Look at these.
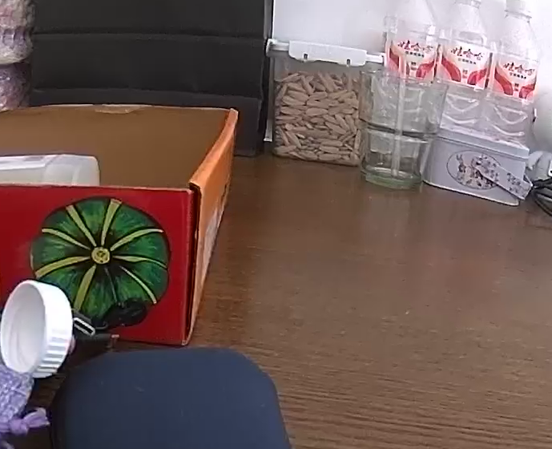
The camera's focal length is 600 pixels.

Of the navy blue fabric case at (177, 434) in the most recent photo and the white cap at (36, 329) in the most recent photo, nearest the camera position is the navy blue fabric case.
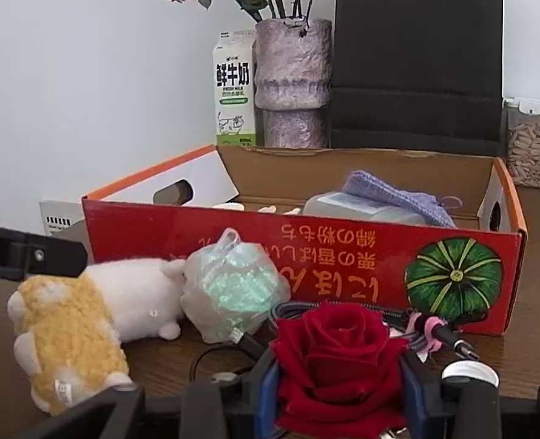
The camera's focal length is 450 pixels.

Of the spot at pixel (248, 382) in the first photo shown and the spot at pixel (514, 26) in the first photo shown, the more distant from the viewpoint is the spot at pixel (514, 26) in the first photo shown.
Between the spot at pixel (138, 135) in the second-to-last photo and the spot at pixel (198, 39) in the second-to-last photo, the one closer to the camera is the spot at pixel (138, 135) in the second-to-last photo.
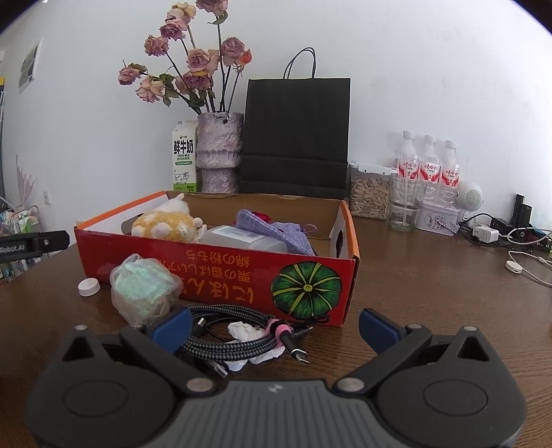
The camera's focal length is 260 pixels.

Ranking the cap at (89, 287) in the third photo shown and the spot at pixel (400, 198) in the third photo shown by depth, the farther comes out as the spot at pixel (400, 198) in the third photo shown.
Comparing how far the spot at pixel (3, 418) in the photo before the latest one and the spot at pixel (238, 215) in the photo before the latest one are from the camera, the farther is the spot at pixel (238, 215) in the photo before the latest one.
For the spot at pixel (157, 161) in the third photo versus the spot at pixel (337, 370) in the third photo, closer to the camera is the spot at pixel (337, 370) in the third photo.
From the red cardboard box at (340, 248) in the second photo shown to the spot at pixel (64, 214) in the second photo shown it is 116.5 centimeters.
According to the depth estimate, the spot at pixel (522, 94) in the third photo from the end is 63.7 centimeters from the camera.
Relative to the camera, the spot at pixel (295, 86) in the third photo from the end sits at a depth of 60.6 centimeters.
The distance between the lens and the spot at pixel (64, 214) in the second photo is 123.3 centimeters.
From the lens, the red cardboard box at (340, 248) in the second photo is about 26.8 centimeters away.
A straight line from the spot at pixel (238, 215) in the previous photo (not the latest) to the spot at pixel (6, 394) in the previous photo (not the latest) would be 19.0 centimeters long.
